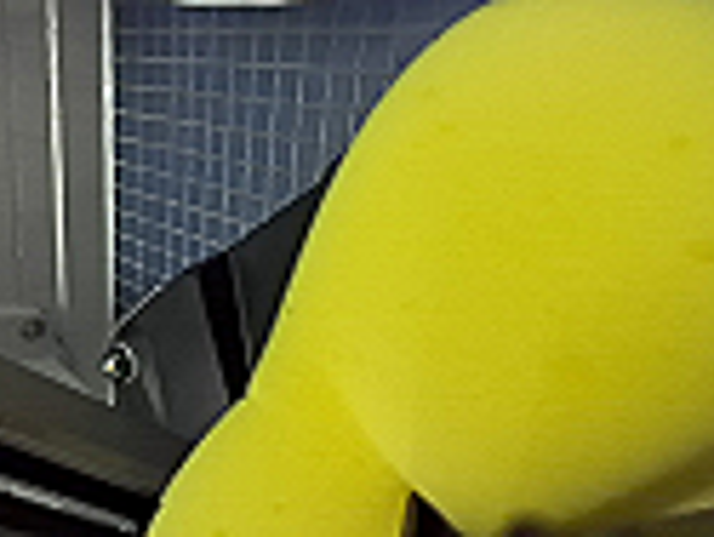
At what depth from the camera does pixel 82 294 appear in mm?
1104

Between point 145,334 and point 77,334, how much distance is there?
63.8 centimetres

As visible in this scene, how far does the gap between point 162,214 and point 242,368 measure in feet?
1.831

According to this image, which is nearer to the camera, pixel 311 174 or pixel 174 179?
pixel 311 174

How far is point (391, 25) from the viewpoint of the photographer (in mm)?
644

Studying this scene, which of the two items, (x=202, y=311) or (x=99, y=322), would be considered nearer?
(x=202, y=311)

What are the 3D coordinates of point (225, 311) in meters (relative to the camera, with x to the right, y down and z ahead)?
(-0.145, 0.048, 0.557)

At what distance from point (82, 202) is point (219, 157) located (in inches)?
15.18

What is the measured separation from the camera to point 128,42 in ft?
3.180

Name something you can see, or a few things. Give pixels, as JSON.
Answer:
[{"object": "sponge", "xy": [574, 259]}]

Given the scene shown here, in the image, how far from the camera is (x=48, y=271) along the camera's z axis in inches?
41.00

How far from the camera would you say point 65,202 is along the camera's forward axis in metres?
1.031

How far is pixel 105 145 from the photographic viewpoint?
1.054 metres

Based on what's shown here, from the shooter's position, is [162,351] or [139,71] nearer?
[162,351]

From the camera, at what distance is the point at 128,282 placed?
110.8 centimetres

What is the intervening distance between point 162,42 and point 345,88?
1.397 feet

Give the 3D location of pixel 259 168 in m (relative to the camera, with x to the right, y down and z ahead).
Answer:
(-0.158, -0.163, 0.820)

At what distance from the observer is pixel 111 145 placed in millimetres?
1055
